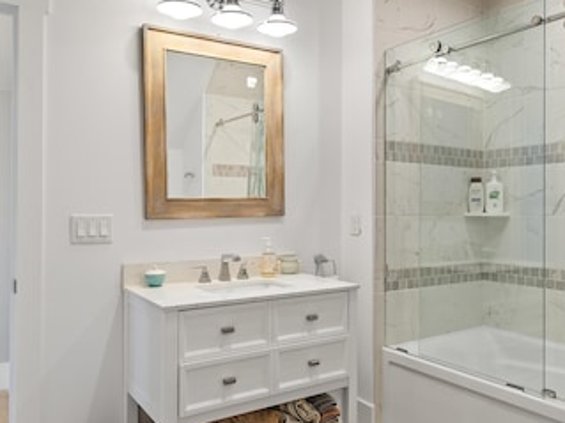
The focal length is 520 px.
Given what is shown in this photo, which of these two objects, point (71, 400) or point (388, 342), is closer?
point (71, 400)

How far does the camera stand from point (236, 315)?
1.97m

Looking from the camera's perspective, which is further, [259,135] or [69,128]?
[259,135]

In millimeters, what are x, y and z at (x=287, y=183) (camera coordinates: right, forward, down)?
(33, 2701, -151)

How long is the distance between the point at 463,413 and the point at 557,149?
3.93 feet

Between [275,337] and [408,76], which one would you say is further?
[408,76]

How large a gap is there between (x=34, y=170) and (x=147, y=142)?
1.51 ft

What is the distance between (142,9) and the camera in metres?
2.28

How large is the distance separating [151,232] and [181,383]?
73 cm

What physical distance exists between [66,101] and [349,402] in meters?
1.74

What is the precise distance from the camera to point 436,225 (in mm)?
2661

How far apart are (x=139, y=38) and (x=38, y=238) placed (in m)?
0.94

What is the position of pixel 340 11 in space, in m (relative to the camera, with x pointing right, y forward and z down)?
(0.33, 2.82, -1.11)

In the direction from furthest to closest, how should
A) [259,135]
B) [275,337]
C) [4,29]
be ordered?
1. [4,29]
2. [259,135]
3. [275,337]

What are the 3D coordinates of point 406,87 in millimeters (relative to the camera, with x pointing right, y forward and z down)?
(645, 2619, -643)

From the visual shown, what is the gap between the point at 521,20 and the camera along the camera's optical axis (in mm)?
2165

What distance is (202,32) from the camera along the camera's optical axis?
242 cm

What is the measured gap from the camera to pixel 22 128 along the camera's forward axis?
6.63ft

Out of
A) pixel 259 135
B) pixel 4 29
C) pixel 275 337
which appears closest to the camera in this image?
pixel 275 337

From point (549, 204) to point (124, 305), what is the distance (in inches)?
72.8

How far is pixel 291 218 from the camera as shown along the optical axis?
8.92 ft

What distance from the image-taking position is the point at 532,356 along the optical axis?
208 centimetres

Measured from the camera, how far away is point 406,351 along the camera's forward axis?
8.48 ft
